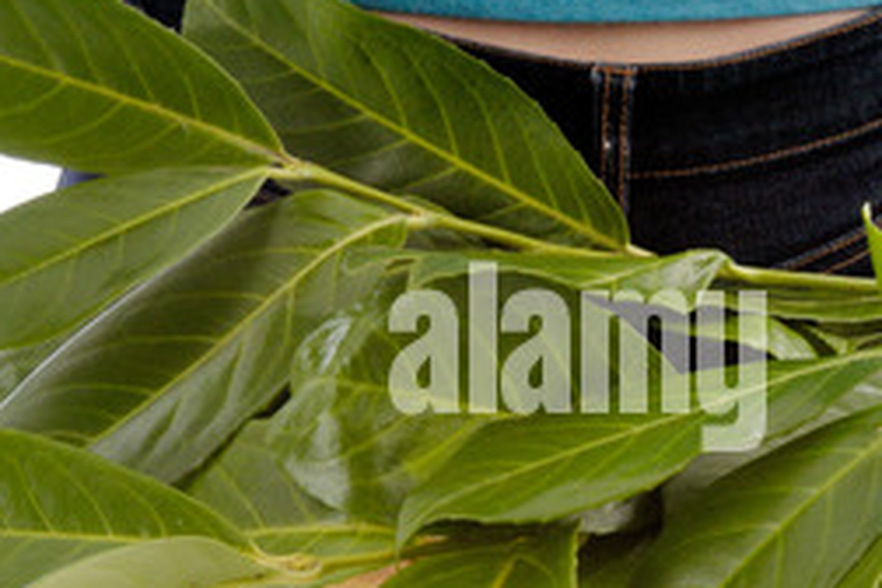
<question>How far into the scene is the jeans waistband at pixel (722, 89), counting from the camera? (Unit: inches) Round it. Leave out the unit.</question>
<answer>43</answer>
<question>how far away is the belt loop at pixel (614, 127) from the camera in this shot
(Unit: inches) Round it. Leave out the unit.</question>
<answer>42</answer>
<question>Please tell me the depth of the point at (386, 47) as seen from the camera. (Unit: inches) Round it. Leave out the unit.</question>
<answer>31</answer>
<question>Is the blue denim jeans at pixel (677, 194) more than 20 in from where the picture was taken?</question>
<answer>yes</answer>
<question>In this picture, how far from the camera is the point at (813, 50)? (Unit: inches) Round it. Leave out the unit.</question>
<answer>43</answer>
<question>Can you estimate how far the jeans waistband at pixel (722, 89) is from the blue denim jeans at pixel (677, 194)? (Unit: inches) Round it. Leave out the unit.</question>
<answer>2</answer>
